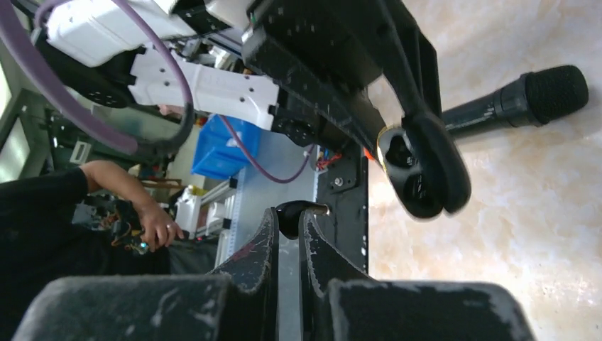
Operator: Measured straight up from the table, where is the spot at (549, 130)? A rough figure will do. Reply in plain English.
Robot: Its height is 0 centimeters.
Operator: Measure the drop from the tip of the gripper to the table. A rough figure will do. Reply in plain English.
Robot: I'd estimate 24 centimeters.
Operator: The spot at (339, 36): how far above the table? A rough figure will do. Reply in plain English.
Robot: It's 24 centimeters up.
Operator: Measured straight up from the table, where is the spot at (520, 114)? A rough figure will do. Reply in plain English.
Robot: Its height is 4 centimeters.
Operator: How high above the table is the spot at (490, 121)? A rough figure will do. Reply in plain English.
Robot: It's 3 centimeters up.
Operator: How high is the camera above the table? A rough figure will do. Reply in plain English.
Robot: It's 32 centimeters up.
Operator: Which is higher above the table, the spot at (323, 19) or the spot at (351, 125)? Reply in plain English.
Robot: It's the spot at (323, 19).
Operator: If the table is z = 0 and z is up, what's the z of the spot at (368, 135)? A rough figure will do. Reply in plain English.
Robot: Its height is 20 centimeters.
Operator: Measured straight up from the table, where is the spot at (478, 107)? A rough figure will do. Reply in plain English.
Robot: It's 4 centimeters up.
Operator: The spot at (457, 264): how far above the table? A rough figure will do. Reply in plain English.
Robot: Its height is 0 centimeters.
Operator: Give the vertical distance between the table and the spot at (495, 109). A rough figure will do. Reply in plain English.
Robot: Its height is 4 centimeters.
